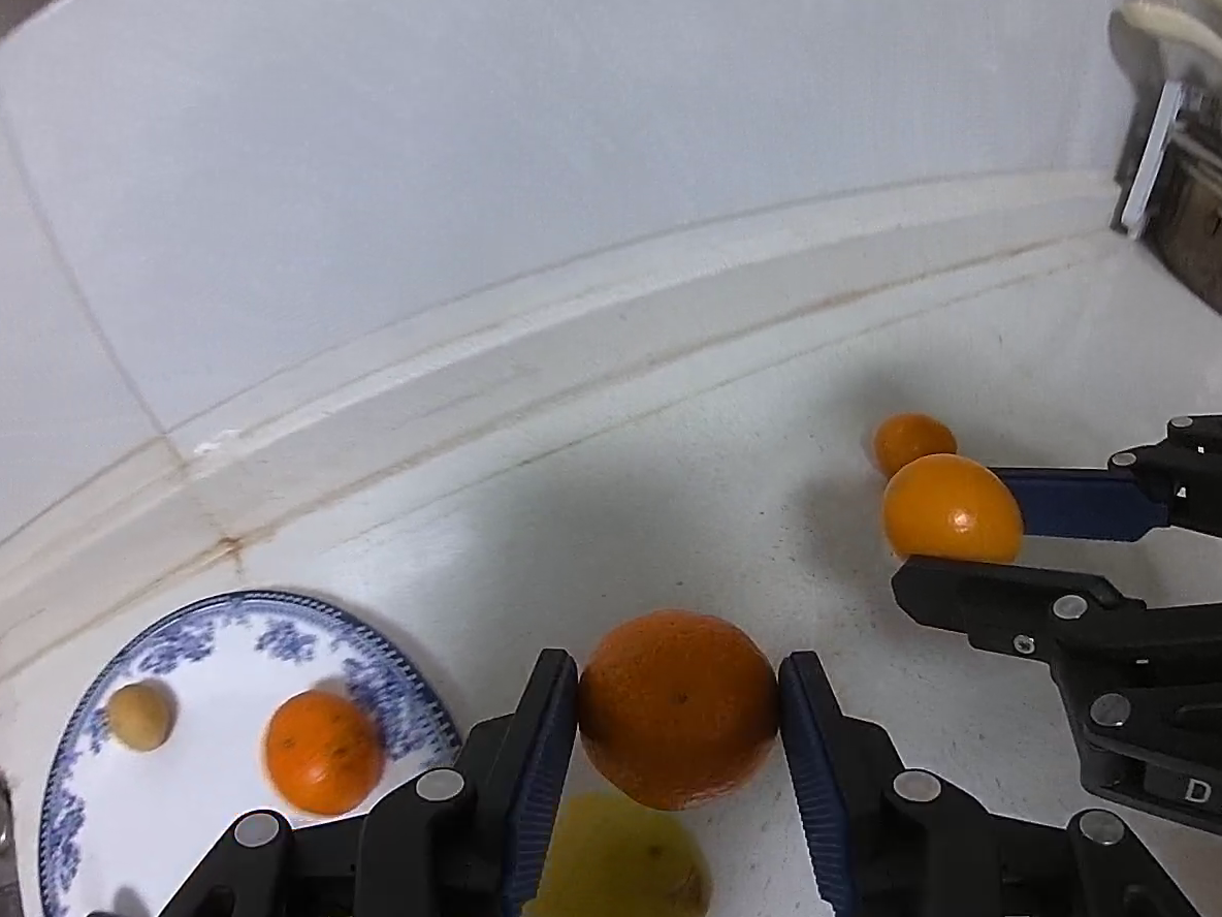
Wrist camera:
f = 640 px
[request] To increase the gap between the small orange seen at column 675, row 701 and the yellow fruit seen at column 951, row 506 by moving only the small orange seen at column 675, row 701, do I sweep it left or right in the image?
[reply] left
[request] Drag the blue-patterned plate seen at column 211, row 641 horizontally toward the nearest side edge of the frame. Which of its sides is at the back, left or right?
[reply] right
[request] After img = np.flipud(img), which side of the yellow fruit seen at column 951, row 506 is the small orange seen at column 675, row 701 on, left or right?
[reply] left
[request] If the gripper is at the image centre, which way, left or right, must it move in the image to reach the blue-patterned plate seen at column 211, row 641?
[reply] left
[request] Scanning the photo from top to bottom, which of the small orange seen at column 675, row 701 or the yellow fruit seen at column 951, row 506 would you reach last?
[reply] the small orange
